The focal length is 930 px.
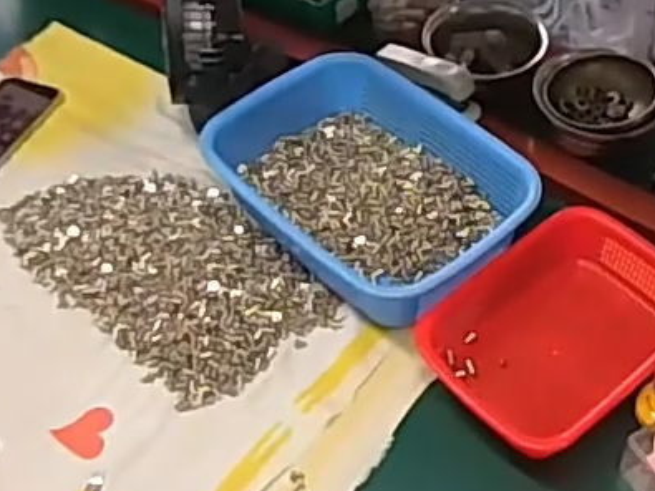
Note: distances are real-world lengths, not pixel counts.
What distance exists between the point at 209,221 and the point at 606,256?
36.6 centimetres

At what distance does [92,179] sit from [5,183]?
91 millimetres

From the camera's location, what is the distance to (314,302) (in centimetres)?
82.7

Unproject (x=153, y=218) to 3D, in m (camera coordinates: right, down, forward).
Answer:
(-0.165, -0.027, 0.897)

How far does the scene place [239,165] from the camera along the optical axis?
927mm

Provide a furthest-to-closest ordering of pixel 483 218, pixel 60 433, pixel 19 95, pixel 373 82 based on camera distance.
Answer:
1. pixel 19 95
2. pixel 373 82
3. pixel 483 218
4. pixel 60 433

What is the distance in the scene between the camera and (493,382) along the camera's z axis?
2.442 ft

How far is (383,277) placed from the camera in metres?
0.824

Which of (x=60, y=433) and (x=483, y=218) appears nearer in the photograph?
(x=60, y=433)

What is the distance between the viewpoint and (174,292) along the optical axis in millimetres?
826

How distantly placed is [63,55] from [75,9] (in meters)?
0.278

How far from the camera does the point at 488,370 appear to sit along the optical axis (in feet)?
2.494

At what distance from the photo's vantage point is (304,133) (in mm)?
960

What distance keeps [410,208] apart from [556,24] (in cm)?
30.7

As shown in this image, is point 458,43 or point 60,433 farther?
point 458,43

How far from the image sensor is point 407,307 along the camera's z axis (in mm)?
793

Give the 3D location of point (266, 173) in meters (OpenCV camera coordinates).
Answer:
(-0.061, -0.072, 0.927)

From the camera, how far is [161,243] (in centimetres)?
87.0

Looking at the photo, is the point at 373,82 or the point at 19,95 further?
the point at 19,95

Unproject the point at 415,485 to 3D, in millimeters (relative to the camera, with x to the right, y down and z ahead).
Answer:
(67, 182, 711)

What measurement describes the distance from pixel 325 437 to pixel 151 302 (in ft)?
0.669

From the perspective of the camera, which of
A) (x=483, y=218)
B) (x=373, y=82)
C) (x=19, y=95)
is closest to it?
(x=483, y=218)

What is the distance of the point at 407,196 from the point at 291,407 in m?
0.224
